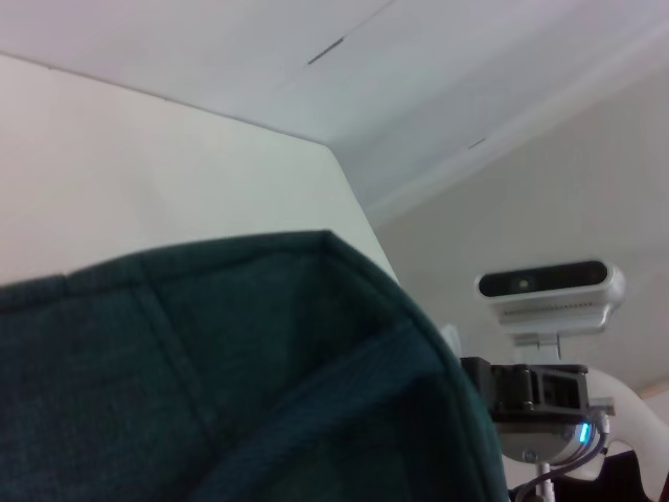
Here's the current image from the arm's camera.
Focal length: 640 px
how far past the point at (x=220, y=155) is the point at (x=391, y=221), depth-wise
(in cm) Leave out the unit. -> 82.4
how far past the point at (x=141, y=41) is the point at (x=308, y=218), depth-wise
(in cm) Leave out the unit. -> 24.8
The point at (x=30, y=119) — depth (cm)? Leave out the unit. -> 42.4
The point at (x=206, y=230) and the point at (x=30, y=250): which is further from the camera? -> point at (x=206, y=230)
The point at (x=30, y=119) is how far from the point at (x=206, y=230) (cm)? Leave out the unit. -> 16.4
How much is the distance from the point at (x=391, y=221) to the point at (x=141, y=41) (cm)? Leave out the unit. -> 100.5
